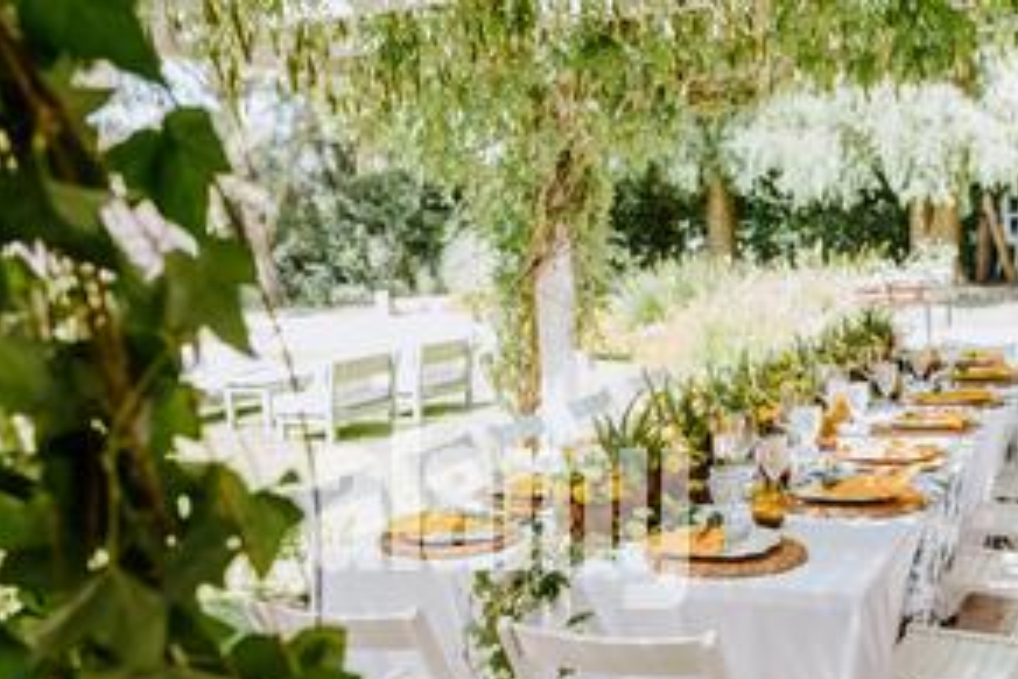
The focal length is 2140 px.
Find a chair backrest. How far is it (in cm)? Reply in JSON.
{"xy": [617, 663], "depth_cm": 404.7}
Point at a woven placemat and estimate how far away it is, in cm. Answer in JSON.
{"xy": [736, 568], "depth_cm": 445.9}
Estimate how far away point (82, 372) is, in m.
2.10
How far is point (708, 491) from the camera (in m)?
4.76
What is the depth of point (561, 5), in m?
6.06
